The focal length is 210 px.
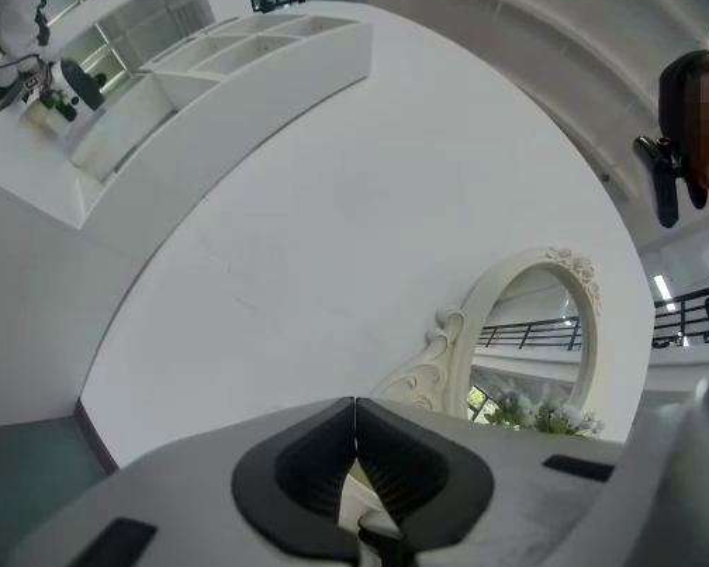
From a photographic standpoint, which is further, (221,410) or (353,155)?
(353,155)

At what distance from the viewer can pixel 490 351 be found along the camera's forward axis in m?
0.446

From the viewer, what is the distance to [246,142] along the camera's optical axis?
1.815 feet

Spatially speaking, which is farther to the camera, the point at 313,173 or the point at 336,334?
the point at 313,173

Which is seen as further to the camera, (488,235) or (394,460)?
(488,235)

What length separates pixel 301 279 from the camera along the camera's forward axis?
49.5cm

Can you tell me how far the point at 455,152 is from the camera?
0.610 metres

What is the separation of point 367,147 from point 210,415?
0.864 m

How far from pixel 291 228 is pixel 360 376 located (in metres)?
0.397

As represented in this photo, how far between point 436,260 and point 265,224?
1.484 feet

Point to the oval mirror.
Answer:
(525, 331)

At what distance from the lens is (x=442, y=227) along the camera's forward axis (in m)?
0.537

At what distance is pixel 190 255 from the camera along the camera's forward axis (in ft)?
1.662

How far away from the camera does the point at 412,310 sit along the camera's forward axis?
483 millimetres

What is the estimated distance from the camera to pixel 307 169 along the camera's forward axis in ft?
1.889

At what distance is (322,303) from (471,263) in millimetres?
394

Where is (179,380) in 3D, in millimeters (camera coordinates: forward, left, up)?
(422, 450, -242)

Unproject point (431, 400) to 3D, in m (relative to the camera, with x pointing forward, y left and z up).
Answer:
(0.396, -0.162, -0.246)
